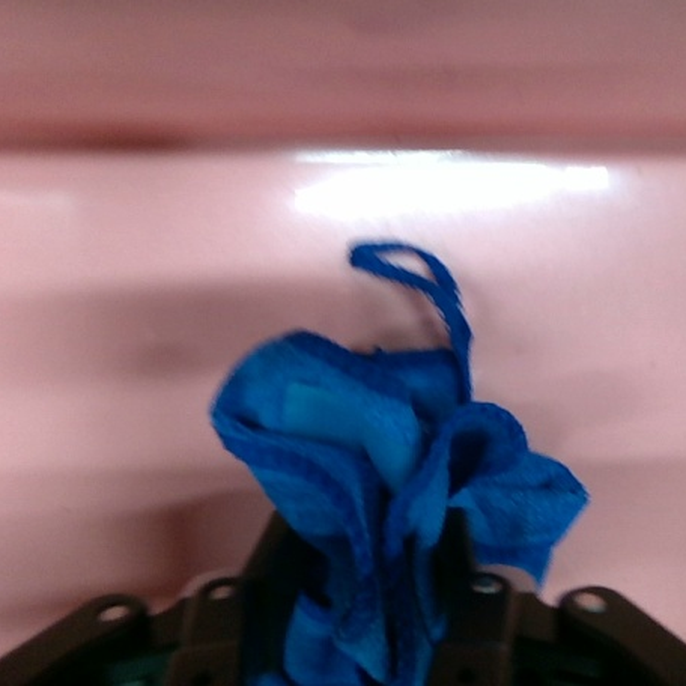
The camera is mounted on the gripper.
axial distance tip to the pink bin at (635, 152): 0.7 in
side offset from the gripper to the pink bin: right 3.1 in
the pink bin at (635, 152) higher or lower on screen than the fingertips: higher
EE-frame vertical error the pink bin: up 4.3 in
